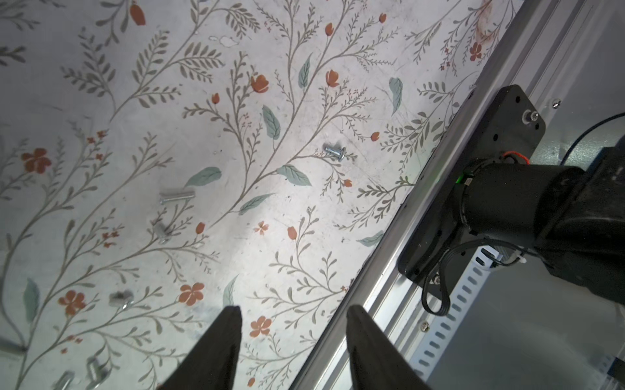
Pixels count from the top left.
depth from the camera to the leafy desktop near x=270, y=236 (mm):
168
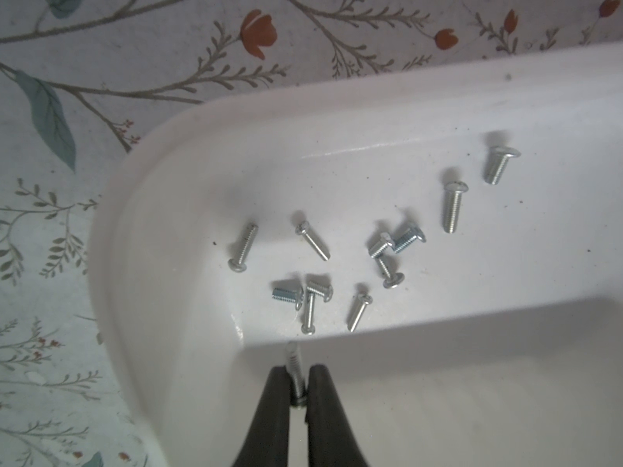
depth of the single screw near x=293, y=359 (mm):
97
